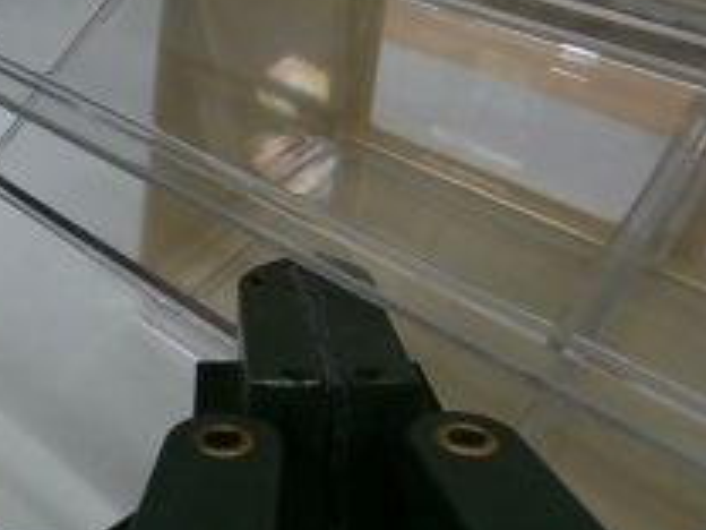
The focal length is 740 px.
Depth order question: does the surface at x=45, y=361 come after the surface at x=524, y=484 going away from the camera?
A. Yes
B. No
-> A.
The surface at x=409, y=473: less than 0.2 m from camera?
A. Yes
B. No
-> A.
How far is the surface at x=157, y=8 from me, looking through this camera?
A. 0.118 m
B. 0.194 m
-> B.
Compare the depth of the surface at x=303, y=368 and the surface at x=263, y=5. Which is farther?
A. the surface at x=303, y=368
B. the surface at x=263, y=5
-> B.
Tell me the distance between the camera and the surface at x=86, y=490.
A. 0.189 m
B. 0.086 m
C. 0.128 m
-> A.
